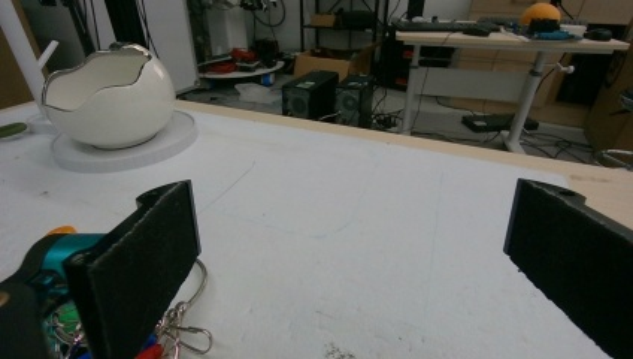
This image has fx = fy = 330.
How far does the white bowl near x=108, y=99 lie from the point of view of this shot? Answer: Roughly 32.2 cm.
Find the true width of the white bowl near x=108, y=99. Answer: That'd be about 12.4 cm.
